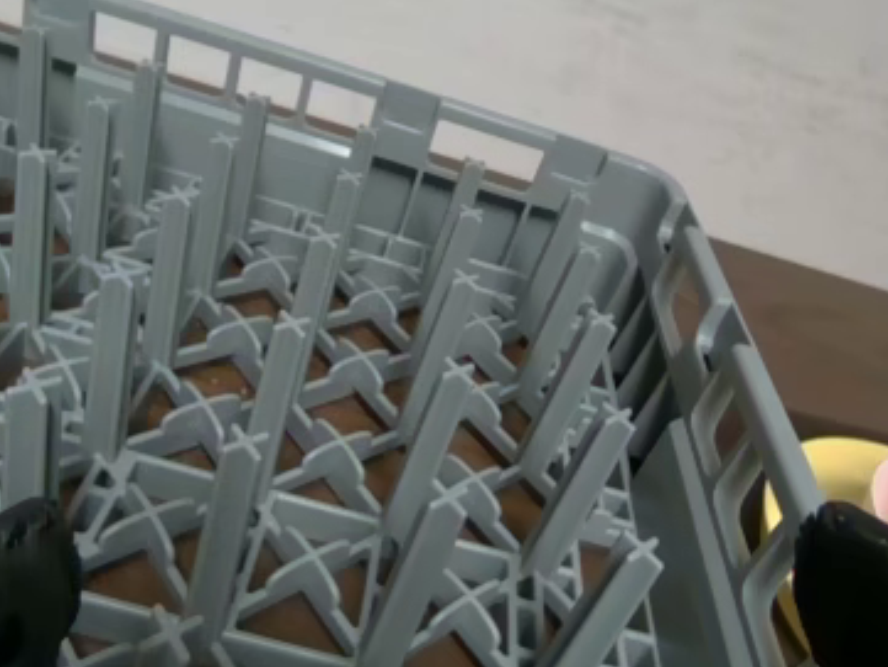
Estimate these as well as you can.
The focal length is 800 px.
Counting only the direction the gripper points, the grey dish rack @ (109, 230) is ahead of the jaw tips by 306 mm.
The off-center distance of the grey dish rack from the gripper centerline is 164 mm left.
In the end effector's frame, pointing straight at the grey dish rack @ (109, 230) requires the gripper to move down.
